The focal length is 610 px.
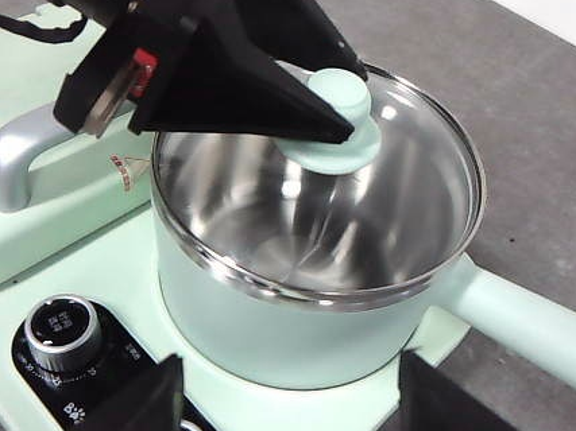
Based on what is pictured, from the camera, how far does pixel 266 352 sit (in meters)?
0.279

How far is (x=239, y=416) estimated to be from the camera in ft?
0.969

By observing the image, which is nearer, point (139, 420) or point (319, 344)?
point (139, 420)

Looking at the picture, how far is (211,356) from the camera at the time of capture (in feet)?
1.008

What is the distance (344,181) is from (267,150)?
45mm

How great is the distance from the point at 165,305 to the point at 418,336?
141mm

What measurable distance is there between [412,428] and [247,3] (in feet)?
0.690

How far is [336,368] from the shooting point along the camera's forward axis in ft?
0.960

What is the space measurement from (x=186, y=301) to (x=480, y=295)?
0.139 m

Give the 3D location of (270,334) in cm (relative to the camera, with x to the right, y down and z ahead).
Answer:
(-0.8, 5.3, 26.6)

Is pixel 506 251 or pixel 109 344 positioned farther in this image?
pixel 506 251

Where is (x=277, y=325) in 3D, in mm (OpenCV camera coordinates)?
(-5, 47, 258)

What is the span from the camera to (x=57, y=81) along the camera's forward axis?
38.3 cm

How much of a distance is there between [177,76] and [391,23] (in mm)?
488

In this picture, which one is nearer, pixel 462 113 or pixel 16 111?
pixel 16 111

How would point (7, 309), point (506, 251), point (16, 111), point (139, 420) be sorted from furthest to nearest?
1. point (506, 251)
2. point (16, 111)
3. point (7, 309)
4. point (139, 420)

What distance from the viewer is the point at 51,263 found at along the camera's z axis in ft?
1.103

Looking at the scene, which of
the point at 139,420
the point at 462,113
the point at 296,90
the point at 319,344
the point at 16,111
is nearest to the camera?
the point at 139,420

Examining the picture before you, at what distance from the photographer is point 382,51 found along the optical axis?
61.6 centimetres

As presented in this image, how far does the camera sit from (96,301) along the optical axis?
326 millimetres

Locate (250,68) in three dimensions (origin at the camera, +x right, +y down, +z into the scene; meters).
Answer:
(-0.014, -0.053, 0.220)

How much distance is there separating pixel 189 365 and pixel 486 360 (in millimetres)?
202

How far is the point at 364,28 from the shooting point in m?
0.638
